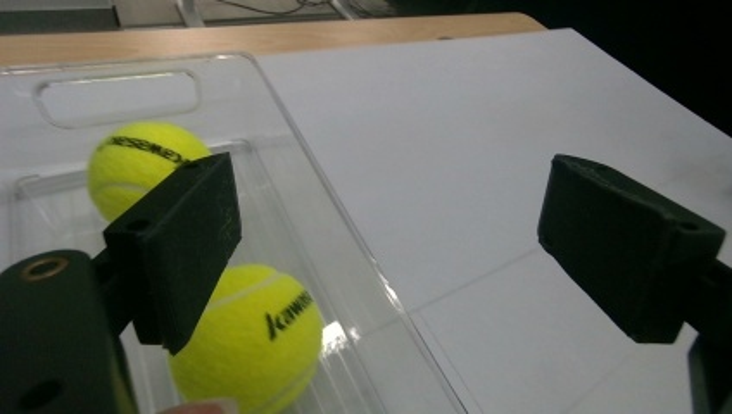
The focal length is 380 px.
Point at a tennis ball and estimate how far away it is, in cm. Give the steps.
Location: (149, 147)
Edges: (89, 192), (181, 129)
Size in the image = √((181 − 89)² + (192 − 129)²) = 112 px
Physical size ≈ 5.5 cm
Depth = focal length × physical size / size in the image = 380 × 5.5 / 112 = 18.7 cm
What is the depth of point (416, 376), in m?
0.157
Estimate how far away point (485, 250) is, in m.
0.283
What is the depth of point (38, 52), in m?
0.350
